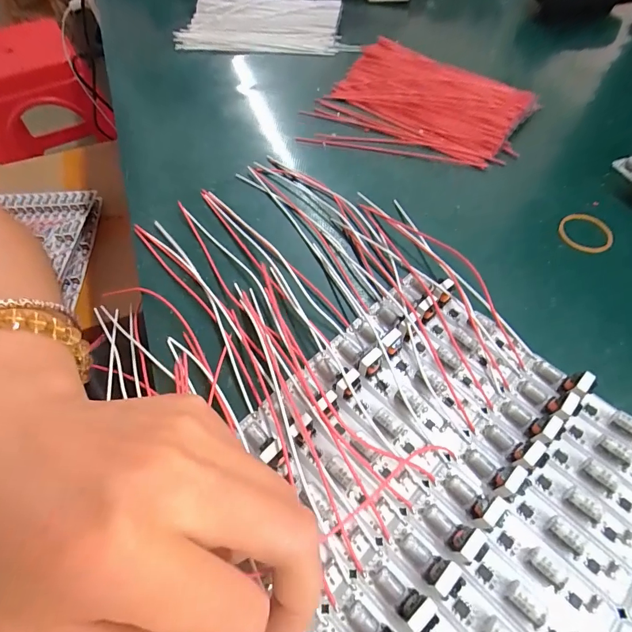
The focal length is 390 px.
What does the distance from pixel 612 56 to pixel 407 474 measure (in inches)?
18.74

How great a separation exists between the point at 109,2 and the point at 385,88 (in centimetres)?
78.2

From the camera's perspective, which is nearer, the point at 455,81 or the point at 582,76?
the point at 455,81

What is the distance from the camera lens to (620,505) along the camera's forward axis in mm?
157

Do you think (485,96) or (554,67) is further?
(554,67)

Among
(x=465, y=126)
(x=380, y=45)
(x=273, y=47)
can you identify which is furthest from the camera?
(x=273, y=47)

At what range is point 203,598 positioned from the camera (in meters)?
0.095

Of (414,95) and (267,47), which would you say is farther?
(267,47)

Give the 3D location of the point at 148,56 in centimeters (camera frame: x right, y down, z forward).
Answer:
(-34.7, -53.8, 79.8)

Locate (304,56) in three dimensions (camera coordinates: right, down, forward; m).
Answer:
(-0.011, -0.235, 0.348)

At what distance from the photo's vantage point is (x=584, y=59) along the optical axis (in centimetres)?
39.0

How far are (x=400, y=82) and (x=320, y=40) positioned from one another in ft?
0.327

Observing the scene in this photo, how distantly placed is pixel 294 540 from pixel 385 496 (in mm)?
60

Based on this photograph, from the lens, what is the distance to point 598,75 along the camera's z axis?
401mm

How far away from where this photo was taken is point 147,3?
0.696 meters

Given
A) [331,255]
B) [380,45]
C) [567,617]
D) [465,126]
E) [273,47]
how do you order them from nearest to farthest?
[567,617] → [331,255] → [465,126] → [380,45] → [273,47]

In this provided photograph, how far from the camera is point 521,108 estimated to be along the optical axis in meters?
0.276

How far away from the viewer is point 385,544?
0.151m

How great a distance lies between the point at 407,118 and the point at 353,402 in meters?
0.228

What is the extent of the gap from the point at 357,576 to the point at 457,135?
10.88 inches

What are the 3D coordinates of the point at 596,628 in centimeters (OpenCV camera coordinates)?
(9.9, 11.0, 13.6)

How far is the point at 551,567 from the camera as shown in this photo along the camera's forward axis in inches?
5.48

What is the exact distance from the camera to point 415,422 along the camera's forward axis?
175 millimetres
